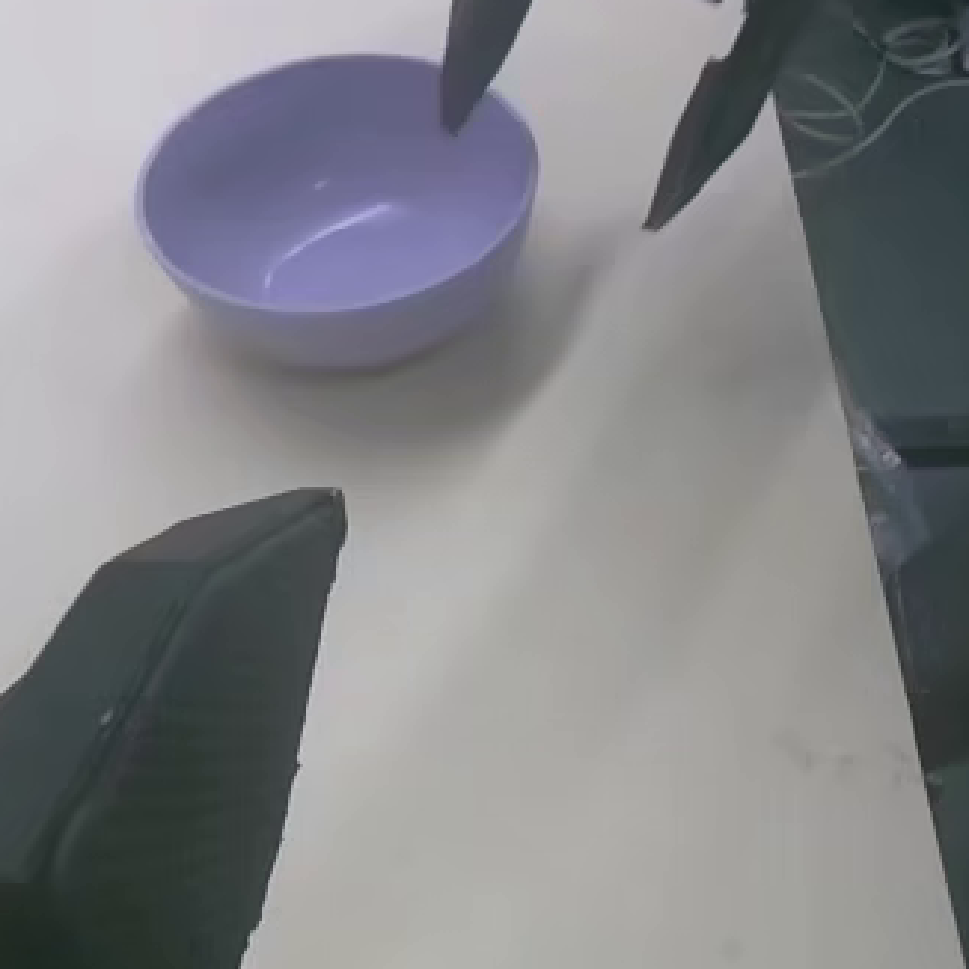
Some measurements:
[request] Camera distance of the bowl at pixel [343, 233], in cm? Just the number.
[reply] 41.7
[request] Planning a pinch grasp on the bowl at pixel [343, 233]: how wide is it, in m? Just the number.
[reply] 0.124
